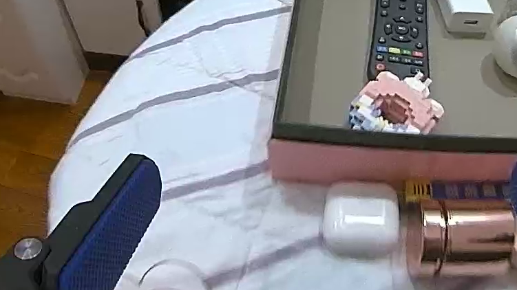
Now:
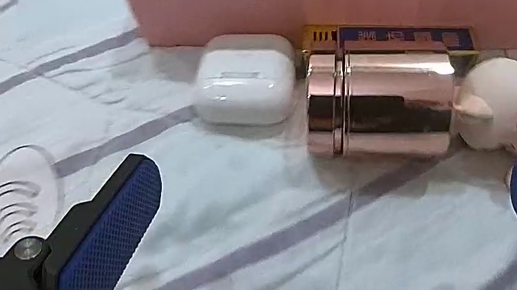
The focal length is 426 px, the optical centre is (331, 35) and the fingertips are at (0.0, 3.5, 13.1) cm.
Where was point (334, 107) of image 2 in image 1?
[439, 249]
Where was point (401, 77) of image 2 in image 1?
[483, 231]
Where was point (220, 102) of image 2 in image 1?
[347, 239]
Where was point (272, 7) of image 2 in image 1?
[385, 168]
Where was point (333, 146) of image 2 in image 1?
[433, 271]
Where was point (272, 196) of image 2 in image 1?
out of view
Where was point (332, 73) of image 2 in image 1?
[439, 229]
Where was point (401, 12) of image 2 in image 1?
[476, 172]
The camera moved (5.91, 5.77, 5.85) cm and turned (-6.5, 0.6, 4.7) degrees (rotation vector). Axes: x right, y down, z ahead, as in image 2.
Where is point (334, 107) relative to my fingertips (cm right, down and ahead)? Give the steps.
Match in image 1: (439, 249)
Lens distortion: too large to triangulate
Estimated depth ≈ 14.3 cm
Right of the camera = (x - centre x) × depth / focal length = (334 - 331) × 14.3 / 426 = 0.1 cm
Down from the camera = (y - centre y) × depth / focal length = (107 - 35) × 14.3 / 426 = 2.4 cm
From the fingertips = (right, down, depth) - fingertips = (0.1, 2.4, 14.3) - (0.0, 3.5, 13.1) = (0.1, -1.1, 1.2) cm
If I closed now, would that point be between the fingertips? maybe
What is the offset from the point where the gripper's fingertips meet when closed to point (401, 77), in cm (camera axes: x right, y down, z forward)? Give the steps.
Match in image 1: (483, 231)
Lens distortion: too large to triangulate
Estimated depth ≈ 14.4 cm
Right of the camera = (x - centre x) × depth / focal length = (401 - 331) × 14.4 / 426 = 2.4 cm
Down from the camera = (y - centre y) × depth / focal length = (77 - 35) × 14.4 / 426 = 1.4 cm
From the fingertips = (right, down, depth) - fingertips = (2.4, 1.4, 14.4) - (0.0, 3.5, 13.1) = (2.4, -2.1, 1.3) cm
If I closed now, would that point be between the fingertips? no
